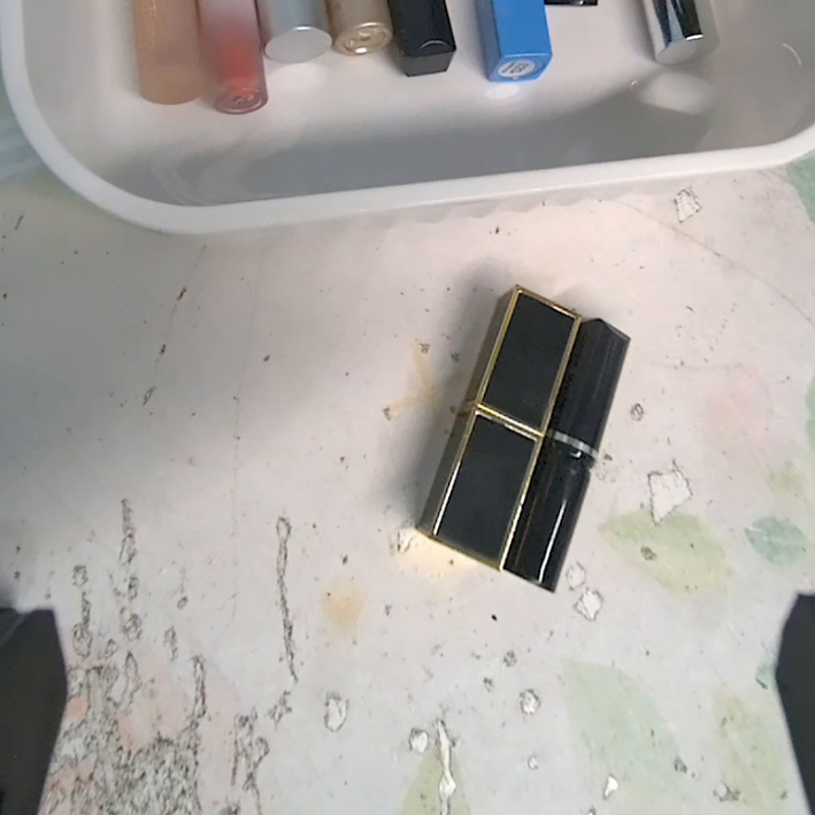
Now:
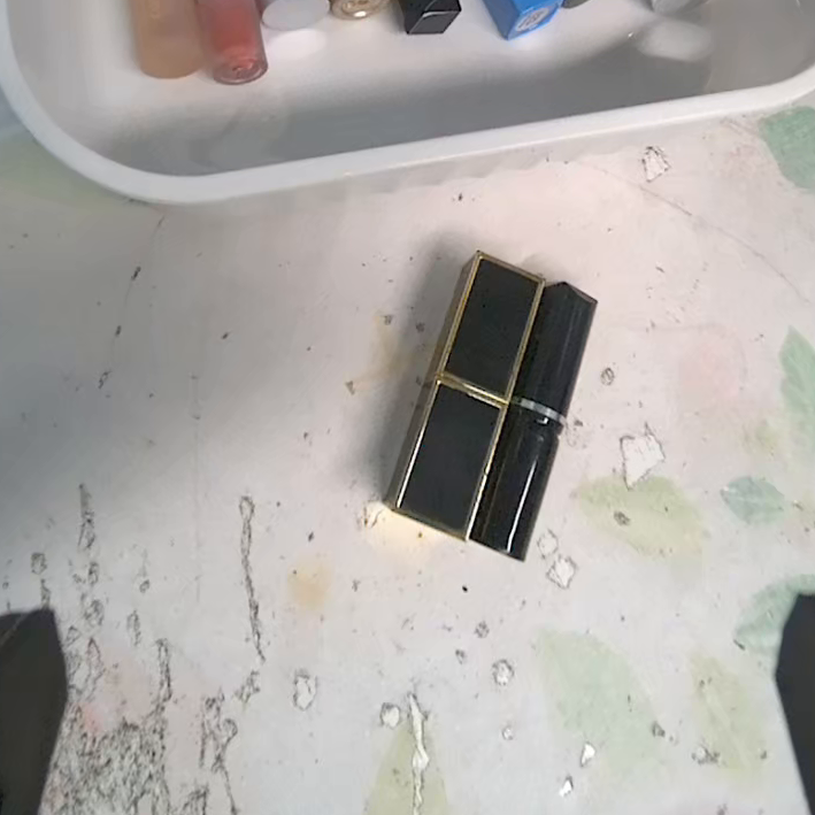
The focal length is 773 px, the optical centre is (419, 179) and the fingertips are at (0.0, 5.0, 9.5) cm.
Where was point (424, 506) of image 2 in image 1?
[460, 533]
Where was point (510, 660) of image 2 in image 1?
[537, 690]
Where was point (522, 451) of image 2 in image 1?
[556, 483]
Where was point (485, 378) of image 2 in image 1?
[521, 410]
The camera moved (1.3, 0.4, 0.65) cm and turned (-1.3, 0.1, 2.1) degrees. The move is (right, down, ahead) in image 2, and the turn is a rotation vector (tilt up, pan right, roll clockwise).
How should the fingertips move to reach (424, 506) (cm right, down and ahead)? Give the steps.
Same point in image 1: (460, 533)
Lens distortion: small
With the camera's turn undone = (460, 533) rotated by (1.3, -0.1, -2.1) degrees = (471, 510)
Parallax in x = 471 − 424 = 47 px
Pixels from centre = 471 − 419 = 52 px
Depth = (focal length × move right − pixels from centre × move ahead) ÷ parallax = (773 × 1.3 − 52 × 0.65) ÷ 47 = (1004.9 − 33.8) ÷ 47 = 971.1 ÷ 47 = 20.7 cm
Right of the camera ≈ 0.2 cm
Down from the camera ≈ 8.1 cm
Offset = (right, down, depth) − fingertips = (0.2, 8.1, 20.7) − (0.0, 5.0, 9.5) = (0.2, 3.1, 11.2) cm
Between the fingers? no
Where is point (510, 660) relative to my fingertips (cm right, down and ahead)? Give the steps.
Same point in image 1: (537, 690)
Lens distortion: small
With the camera's turn undone = (537, 690) rotated by (1.3, -0.1, -2.1) degrees = (552, 660)
Parallax in x = 552 − 510 = 42 px
Pixels from centre = 552 − 419 = 133 px
Depth = (focal length × move right − pixels from centre × move ahead) ÷ parallax = (773 × 1.3 − 133 × 0.65) ÷ 42 = (1004.9 − 86.45) ÷ 42 = 918.45 ÷ 42 = 21.9 cm
Right of the camera ≈ 2.6 cm
Down from the camera ≈ 12.7 cm
Offset = (right, down, depth) − fingertips = (2.6, 12.7, 21.9) − (0.0, 5.0, 9.5) = (2.6, 7.7, 12.4) cm
Between the fingers? no
